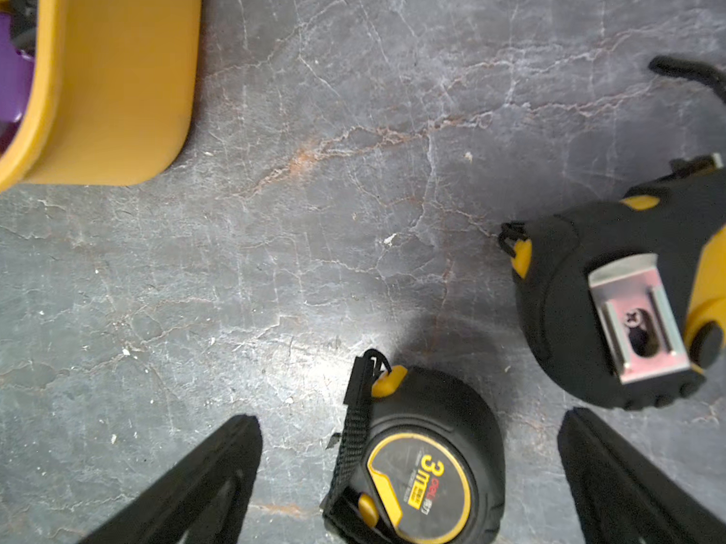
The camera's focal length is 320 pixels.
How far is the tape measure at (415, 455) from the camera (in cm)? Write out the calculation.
True size ≈ 5.8 cm
Edge pixels: (345, 443), (504, 471)
Size in pixels = √((504 − 345)² + (471 − 443)²) = 161 px
Depth = focal length × true size ÷ size in pixels = 320 × 5.8 ÷ 161 = 11.5 cm
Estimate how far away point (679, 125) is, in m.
0.117
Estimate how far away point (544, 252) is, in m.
0.099
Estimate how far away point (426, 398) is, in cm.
11.8
